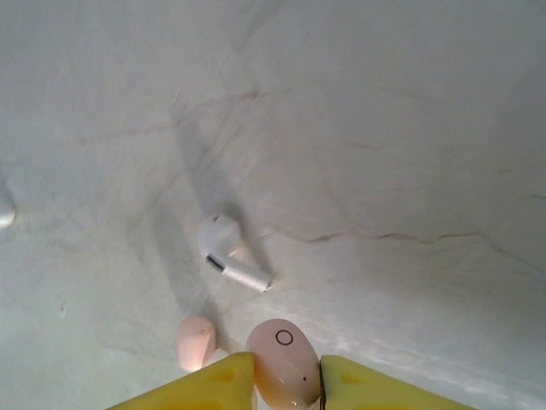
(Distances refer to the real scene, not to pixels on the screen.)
point-to-point distance point (x=171, y=265)–point (x=532, y=281): 5.1 in.
relative depth point (x=200, y=292) wrt point (x=476, y=5): 2.3 in.
nearest pick (point (x=540, y=199), point (x=5, y=55)): Point (x=540, y=199).
